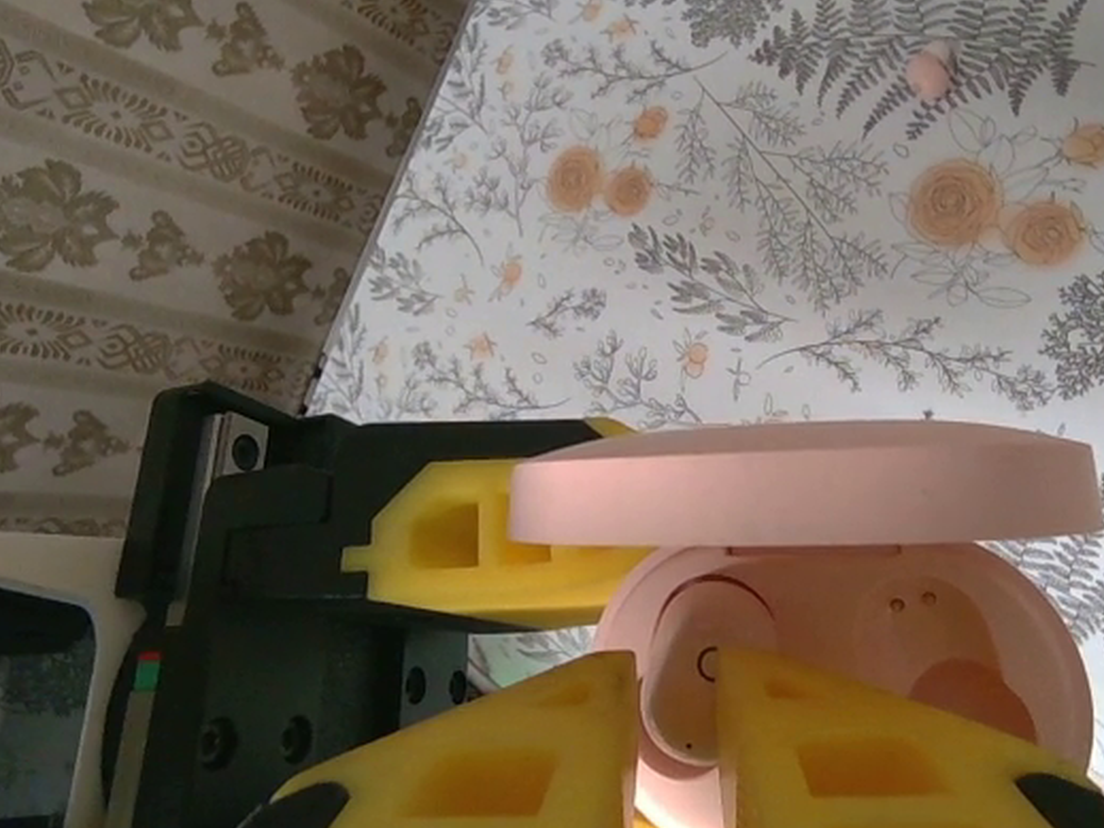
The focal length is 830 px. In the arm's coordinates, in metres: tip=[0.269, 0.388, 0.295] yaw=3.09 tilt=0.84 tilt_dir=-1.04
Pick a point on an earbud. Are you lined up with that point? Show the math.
Earbud: at (709, 616)
Going straight down, the gripper lands at: (707, 678)
Error right in the image ≈ 0.000 m
Error up in the image ≈ 0.007 m
Image right, in the arm's axes = (cos(yaw), sin(yaw)) = (cos(3.09), sin(3.09)) = (-0.999, 0.052)
Image up, in the arm's axes = (-sin(yaw), cos(yaw)) = (-0.052, -0.999)
Move = error right × image right + error up × image up = 0.000 × (-0.999, 0.052) + 0.007 × (-0.052, -0.999) = (0.000, -0.007) m
Goal = tip + move = (0.269, 0.388) + (0.000, -0.007) = (0.269, 0.381) m
Distance to move = √(0.000² + (-0.007)²) = 0.007 m
Lined up (within 0.02 m)? 0.007 < 0.02, so yes
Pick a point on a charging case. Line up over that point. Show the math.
Charging case: at (813, 541)
Going straight down, the gripper lands at: (707, 678)
Error right in the image ≈ 0.025 m
Error up in the image ≈ 0.015 m
Image right, in the arm's axes = (cos(yaw), sin(yaw)) = (cos(3.09), sin(3.09)) = (-0.999, 0.052)
Image up, in the arm's axes = (-sin(yaw), cos(yaw)) = (-0.052, -0.999)
Move = error right × image right + error up × image up = 0.025 × (-0.999, 0.052) + 0.015 × (-0.052, -0.999) = (-0.026, -0.014) m
Goal = tip + move = (0.269, 0.388) + (-0.026, -0.014) = (0.243, 0.374) m
Distance to move = √((-0.026)² + (-0.014)²) = 0.030 m
Lined up already (within 0.02 m)? 0.030 ≥ 0.02, so no
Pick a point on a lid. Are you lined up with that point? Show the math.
Lid: at (856, 482)
Going straight down, the gripper lands at: (707, 678)
Error right in the image ≈ 0.029 m
Error up in the image ≈ 0.020 m
Image right, in the arm's axes = (cos(yaw), sin(yaw)) = (cos(3.09), sin(3.09)) = (-0.999, 0.052)
Image up, in the arm's axes = (-sin(yaw), cos(yaw)) = (-0.052, -0.999)
Move = error right × image right + error up × image up = 0.029 × (-0.999, 0.052) + 0.020 × (-0.052, -0.999) = (-0.030, -0.018) m
Goal = tip + move = (0.269, 0.388) + (-0.030, -0.018) = (0.239, 0.370) m
Distance to move = √((-0.030)² + (-0.018)²) = 0.035 m
Lined up (within 0.02 m)? 0.035 ≥ 0.02, so no
